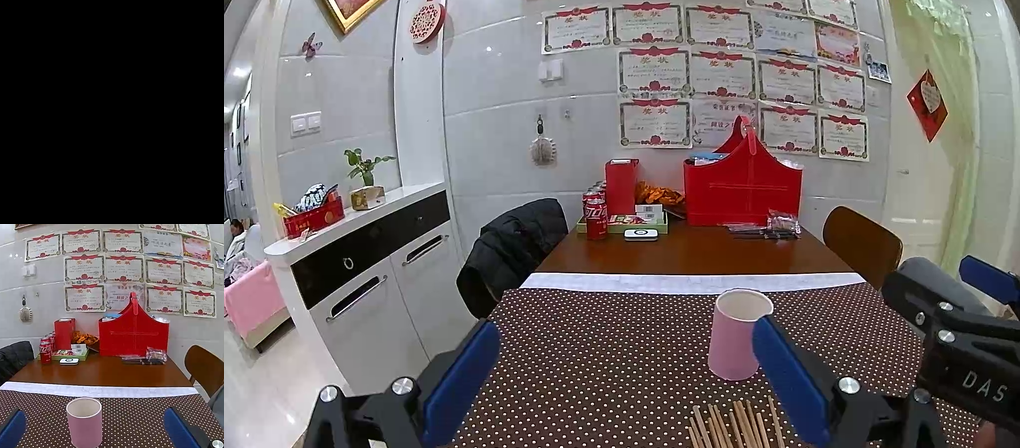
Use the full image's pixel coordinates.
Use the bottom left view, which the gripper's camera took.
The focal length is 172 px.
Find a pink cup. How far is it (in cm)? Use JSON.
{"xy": [84, 427], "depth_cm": 35.2}
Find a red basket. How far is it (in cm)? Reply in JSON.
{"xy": [134, 334], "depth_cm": 94.2}
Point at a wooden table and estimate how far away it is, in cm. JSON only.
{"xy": [102, 374], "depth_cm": 78.0}
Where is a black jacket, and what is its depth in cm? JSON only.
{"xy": [2, 367], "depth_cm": 80.0}
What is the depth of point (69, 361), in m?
0.907
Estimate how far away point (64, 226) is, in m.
0.915
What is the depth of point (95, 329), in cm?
116.6
